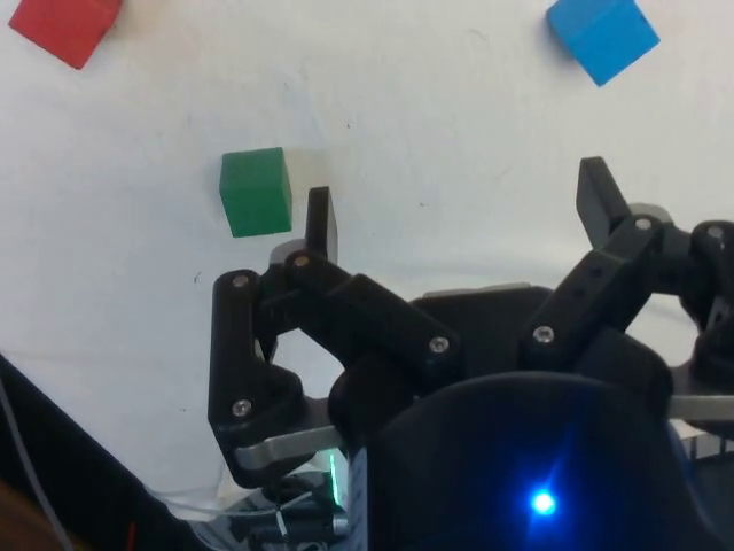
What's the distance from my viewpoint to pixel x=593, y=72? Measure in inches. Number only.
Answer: 19.3
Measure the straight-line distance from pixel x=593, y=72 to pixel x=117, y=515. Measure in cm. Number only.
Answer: 104.1
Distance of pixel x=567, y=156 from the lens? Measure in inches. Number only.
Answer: 23.6
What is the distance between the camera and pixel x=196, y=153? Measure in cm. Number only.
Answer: 56.9
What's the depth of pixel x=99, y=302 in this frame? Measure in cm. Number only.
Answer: 67.6
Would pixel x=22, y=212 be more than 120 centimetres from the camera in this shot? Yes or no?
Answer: No.
